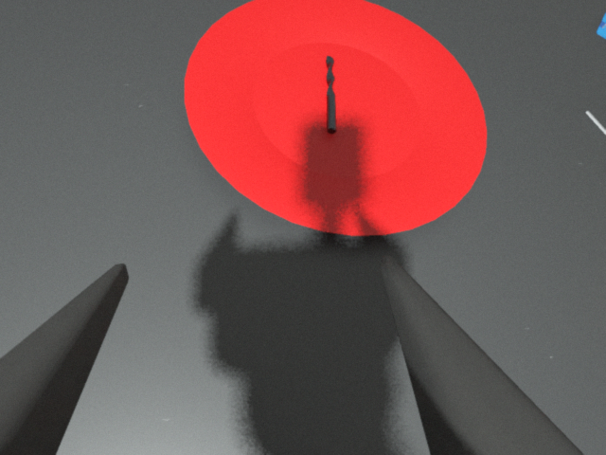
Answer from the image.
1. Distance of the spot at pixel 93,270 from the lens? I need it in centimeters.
It's about 26.8 cm away.
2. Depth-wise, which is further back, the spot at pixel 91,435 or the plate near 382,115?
The more distant is the plate near 382,115.
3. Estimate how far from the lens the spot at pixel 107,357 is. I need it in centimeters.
The camera is 24.8 cm from the spot at pixel 107,357.
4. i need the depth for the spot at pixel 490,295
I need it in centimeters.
It's 30.7 cm away.
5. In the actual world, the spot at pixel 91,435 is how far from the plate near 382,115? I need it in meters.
Straight line: 0.290 m.
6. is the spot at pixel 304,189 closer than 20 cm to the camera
no
